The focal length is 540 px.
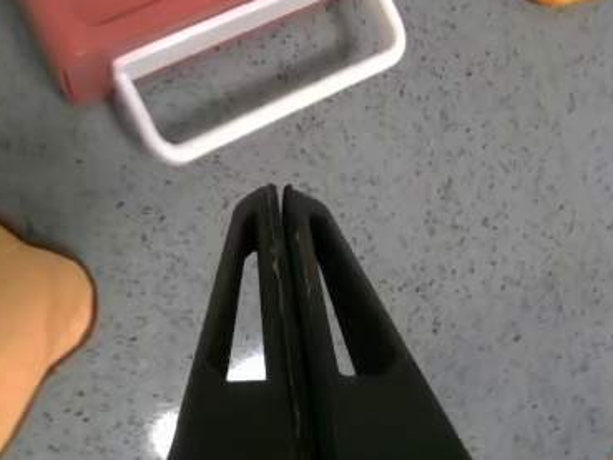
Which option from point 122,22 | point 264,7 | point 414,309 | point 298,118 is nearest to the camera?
point 122,22

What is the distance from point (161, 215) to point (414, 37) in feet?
0.627

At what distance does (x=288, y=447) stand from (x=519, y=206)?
33.2cm

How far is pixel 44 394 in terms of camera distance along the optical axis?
0.262 metres

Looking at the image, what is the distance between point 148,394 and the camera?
281 millimetres

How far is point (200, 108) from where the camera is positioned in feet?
0.967

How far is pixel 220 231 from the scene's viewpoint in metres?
0.297

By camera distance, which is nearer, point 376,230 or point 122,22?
point 122,22

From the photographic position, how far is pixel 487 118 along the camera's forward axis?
1.180ft

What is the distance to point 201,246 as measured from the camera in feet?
0.961

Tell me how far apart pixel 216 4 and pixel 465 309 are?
0.236m

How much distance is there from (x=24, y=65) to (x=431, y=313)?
27.3 centimetres

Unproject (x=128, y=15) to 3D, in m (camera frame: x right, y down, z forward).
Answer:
(-0.072, -0.087, 0.209)

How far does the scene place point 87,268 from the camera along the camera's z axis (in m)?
0.270

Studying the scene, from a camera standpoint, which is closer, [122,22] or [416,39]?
[122,22]

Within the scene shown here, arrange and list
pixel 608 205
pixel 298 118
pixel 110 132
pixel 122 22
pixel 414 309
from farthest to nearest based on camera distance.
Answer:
pixel 608 205 → pixel 414 309 → pixel 298 118 → pixel 110 132 → pixel 122 22

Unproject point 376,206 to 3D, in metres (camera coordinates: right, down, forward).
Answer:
(0.040, -0.014, 0.331)

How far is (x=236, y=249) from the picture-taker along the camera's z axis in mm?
105

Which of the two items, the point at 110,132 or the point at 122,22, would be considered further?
the point at 110,132

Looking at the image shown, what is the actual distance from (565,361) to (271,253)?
338 mm

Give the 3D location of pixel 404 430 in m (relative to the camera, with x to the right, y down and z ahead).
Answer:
(0.012, 0.025, 0.069)

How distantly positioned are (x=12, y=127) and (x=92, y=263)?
82 millimetres

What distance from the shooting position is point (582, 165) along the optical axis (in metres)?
0.385
